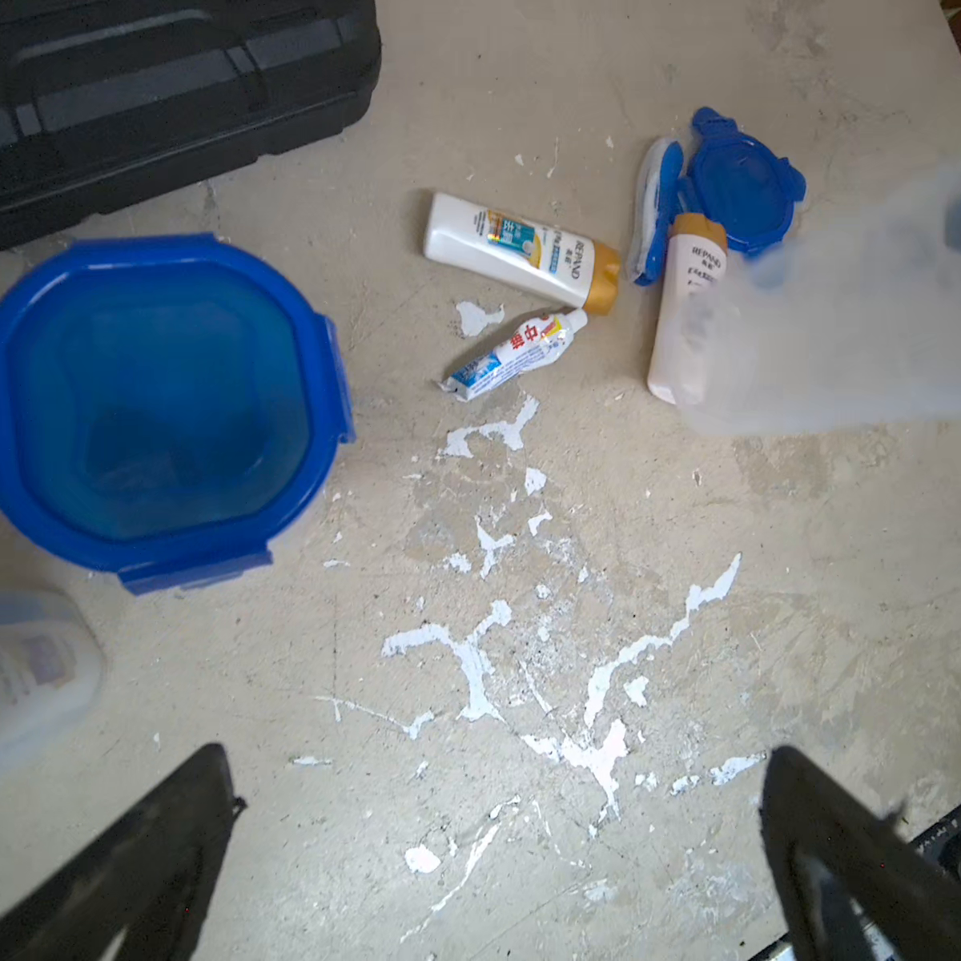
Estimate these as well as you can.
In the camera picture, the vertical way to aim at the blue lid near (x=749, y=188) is up.
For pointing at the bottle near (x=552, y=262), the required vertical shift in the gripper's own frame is up.
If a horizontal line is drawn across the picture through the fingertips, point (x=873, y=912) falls below it.
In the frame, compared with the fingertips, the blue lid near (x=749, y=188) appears higher.
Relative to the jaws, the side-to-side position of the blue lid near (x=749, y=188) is 18.5 centimeters right.
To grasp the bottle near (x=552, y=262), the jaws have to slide right.
